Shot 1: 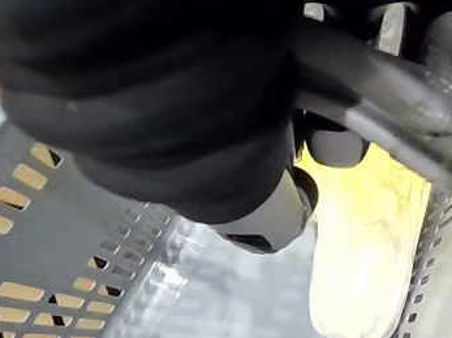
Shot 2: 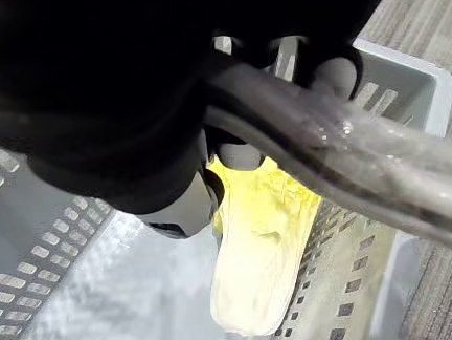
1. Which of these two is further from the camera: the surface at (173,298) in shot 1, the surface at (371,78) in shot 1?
The surface at (173,298) in shot 1
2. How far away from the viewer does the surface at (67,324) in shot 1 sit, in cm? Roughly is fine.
32cm
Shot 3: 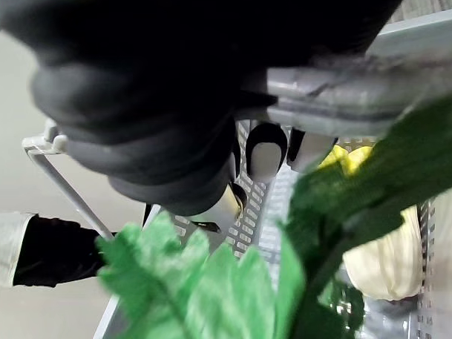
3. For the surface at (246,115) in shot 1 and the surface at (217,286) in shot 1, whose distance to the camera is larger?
The surface at (217,286) in shot 1
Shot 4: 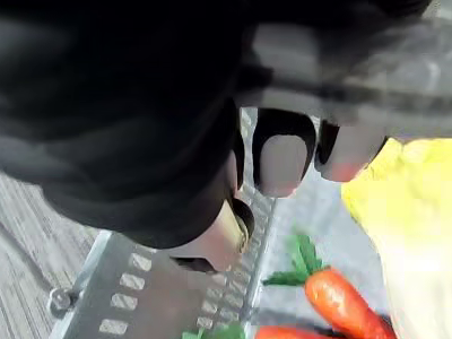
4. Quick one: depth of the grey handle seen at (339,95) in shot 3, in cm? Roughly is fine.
6cm
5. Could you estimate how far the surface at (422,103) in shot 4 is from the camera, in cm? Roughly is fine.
6cm
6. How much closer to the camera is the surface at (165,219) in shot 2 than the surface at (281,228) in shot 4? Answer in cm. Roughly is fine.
24cm
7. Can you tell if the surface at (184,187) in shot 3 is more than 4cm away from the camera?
Yes
